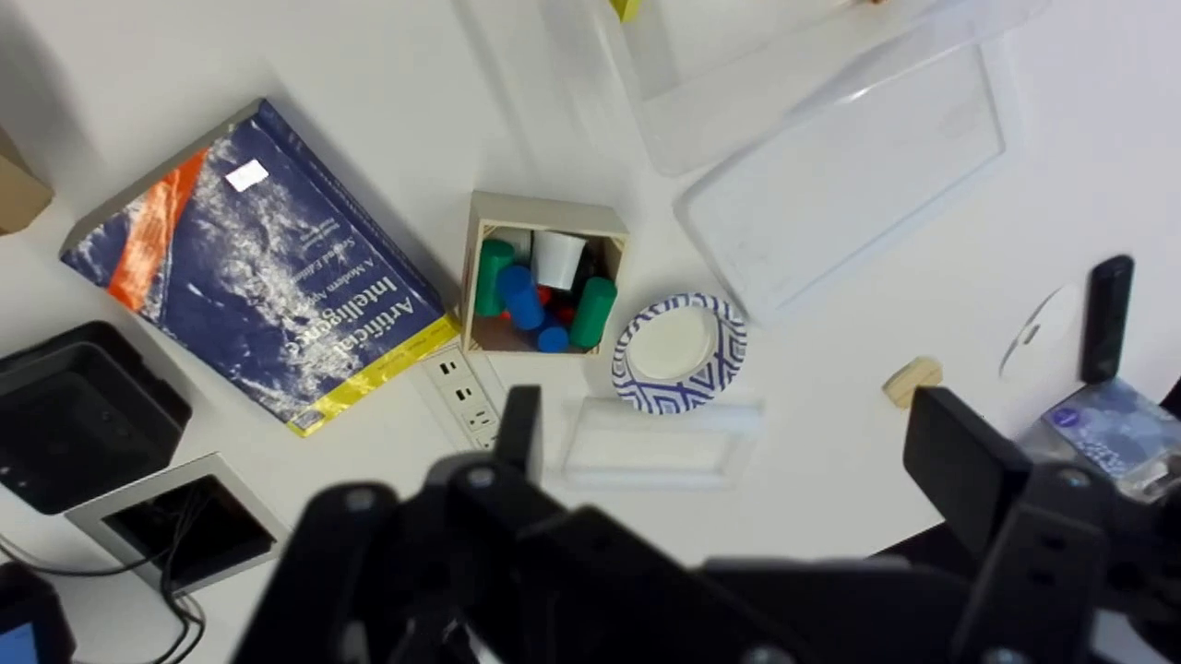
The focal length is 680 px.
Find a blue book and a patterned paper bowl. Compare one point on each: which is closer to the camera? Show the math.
Blue book: pixel (268, 258), depth: about 53.5 cm
Patterned paper bowl: pixel (678, 403), depth: about 77.0 cm
Depths: 53.5 < 77.0
Closer: blue book
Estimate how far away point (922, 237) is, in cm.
75.4
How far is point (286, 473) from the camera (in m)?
0.705
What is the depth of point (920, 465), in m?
0.153
